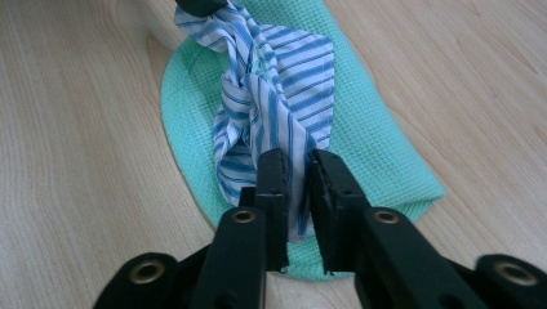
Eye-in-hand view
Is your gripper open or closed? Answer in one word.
Closed
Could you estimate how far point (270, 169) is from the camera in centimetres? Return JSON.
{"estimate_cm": 8.1}
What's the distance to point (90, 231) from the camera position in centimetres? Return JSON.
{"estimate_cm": 12.8}
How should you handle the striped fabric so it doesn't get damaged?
Grip gently, avoid yanking
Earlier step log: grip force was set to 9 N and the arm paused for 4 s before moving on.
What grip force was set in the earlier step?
The grip force was set to 9 N.
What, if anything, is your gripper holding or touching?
My gripper is pinching a blue and white striped cloth.
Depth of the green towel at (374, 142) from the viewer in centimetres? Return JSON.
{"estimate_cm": 15.3}
